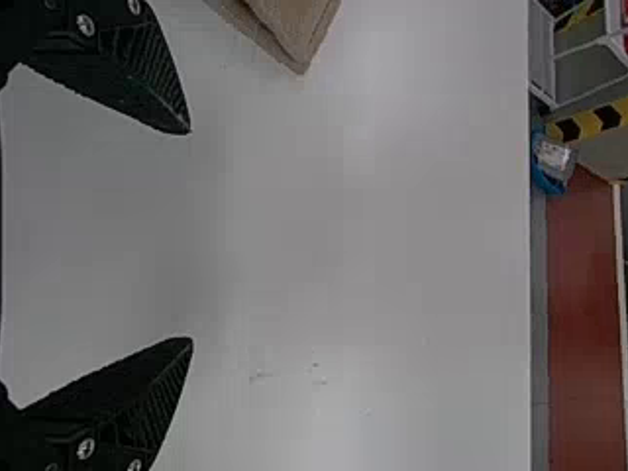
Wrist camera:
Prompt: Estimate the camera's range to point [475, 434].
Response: Approximately 15.1 inches.

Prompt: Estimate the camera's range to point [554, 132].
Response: Approximately 83.7 inches.

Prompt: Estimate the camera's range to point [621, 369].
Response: Approximately 90.4 inches.

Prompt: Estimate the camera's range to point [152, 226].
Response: Approximately 10.1 inches.

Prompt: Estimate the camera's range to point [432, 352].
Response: Approximately 14.5 inches.

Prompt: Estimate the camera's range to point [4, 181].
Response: Approximately 8.8 inches.

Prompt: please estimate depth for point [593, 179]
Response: Depth: 95.6 inches.

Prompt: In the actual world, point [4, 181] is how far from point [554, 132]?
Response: 95.7 inches or so.

